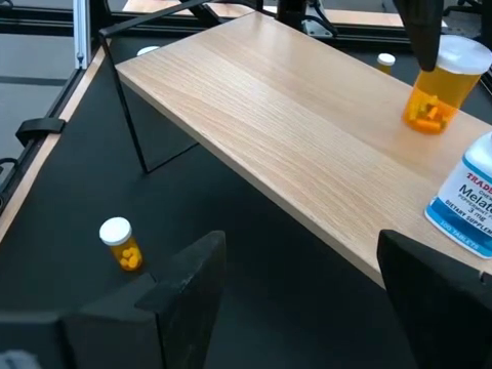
In this image, which way should the gripper move vertically to get closer to the white cap at <466, 56>? Answer up or down.
Answer:
up
Which side of the frame should the white cap at <466, 56> be slid toward to align with the gripper?
Answer:
left
